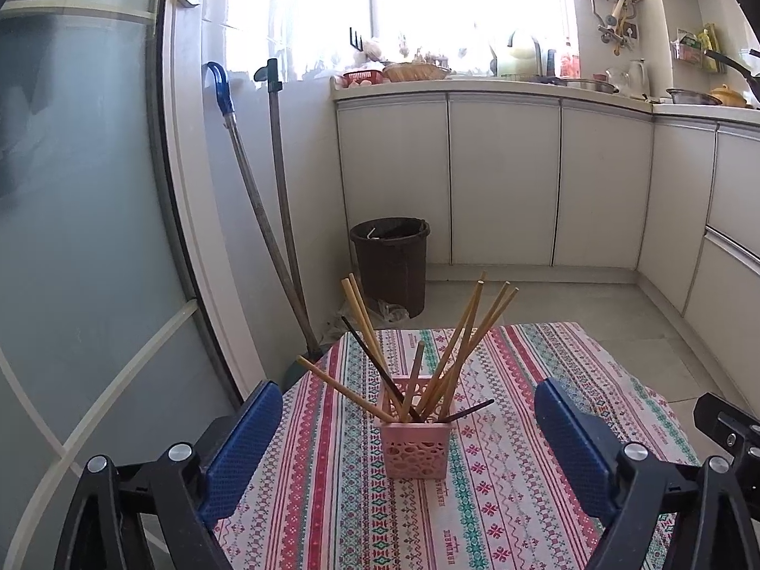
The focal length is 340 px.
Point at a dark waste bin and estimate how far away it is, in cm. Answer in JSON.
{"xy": [390, 245], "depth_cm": 98.9}
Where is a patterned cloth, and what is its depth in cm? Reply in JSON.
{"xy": [342, 552], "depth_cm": 25.9}
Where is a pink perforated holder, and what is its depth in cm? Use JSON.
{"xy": [414, 449], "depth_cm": 31.4}
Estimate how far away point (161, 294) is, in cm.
31.0
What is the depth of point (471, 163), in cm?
111.3
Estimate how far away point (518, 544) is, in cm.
25.6
